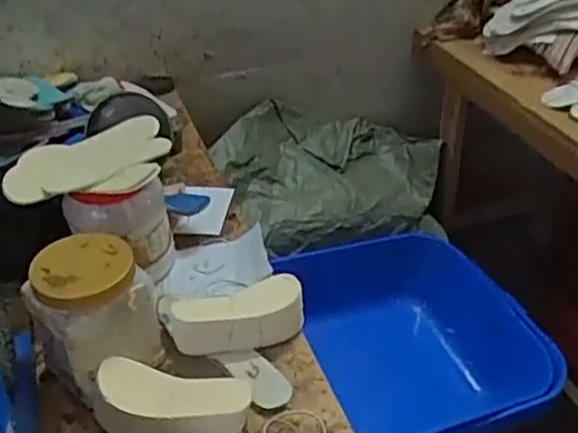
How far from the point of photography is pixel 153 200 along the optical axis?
0.974 metres

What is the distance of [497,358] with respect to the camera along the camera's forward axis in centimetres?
168.6

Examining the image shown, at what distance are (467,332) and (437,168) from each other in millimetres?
442

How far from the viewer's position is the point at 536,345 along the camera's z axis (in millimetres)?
1650

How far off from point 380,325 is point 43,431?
3.496 feet

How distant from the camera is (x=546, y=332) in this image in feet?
5.244

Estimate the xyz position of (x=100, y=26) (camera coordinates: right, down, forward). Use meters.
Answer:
(-0.407, -0.412, 1.450)

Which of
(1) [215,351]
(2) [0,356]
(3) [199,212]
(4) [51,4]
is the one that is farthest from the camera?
(4) [51,4]

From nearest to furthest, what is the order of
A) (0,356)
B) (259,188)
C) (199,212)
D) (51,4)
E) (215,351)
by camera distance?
(0,356)
(215,351)
(199,212)
(51,4)
(259,188)

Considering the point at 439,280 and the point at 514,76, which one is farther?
the point at 439,280

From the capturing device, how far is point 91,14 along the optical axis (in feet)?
4.579

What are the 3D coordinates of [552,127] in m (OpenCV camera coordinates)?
(0.504, -0.171, 1.302)

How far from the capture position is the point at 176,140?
4.198ft

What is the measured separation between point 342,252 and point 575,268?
0.616 m

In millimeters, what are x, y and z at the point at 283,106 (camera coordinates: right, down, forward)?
(-13, -286, 1745)

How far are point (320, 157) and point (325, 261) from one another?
0.336 m

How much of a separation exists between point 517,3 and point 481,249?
0.611 meters

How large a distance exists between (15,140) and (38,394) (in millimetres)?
583

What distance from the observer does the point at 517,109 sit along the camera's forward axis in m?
1.324

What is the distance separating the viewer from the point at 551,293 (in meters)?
1.784

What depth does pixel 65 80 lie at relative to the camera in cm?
158.5

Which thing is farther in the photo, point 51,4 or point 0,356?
point 51,4

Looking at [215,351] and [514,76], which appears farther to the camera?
[514,76]
